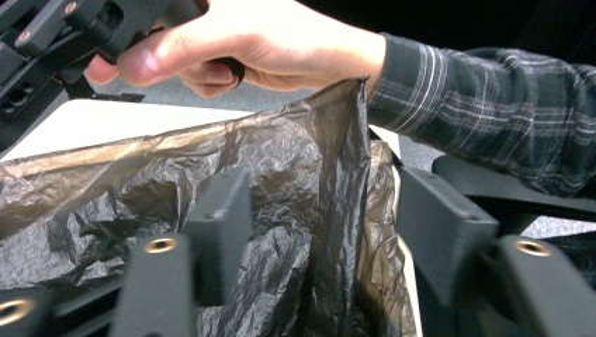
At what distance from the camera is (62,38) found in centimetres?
11.8

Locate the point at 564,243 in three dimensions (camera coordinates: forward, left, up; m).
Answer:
(0.435, -0.382, -0.108)

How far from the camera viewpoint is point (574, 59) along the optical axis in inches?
45.74

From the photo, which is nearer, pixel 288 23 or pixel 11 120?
pixel 11 120

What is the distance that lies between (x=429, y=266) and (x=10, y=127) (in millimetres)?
161

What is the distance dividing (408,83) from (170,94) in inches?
54.79

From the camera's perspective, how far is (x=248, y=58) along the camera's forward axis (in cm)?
18.4

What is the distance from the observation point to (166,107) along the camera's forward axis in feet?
1.77

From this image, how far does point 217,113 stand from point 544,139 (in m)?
0.45

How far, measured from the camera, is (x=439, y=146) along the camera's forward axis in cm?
27.0

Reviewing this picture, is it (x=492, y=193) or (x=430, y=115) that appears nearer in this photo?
(x=430, y=115)

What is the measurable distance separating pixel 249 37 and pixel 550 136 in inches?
10.52

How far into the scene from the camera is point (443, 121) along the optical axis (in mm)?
246

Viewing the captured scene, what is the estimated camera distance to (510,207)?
0.43m

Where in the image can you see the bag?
[338,190]

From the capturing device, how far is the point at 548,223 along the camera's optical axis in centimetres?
91.9

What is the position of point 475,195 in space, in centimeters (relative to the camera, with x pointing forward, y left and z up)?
(41.9, -24.5, -3.8)
